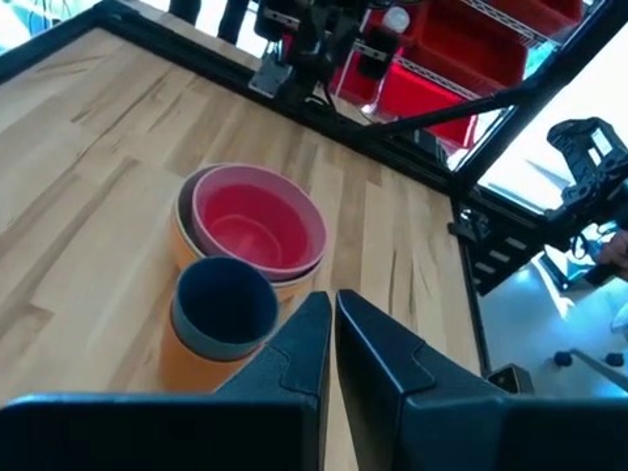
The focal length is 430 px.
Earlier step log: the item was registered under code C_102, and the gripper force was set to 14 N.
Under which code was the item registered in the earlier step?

C_102

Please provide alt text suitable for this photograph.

A robot gripper hovers over a wooden tabletop holding nested bowls and stacked cups.

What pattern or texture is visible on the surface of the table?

Light wood grain with darker streaks

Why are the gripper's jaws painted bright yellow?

The gripper's jaws are not bright yellow; they are black.

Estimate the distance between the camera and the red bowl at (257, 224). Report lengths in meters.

~0.517 metres.

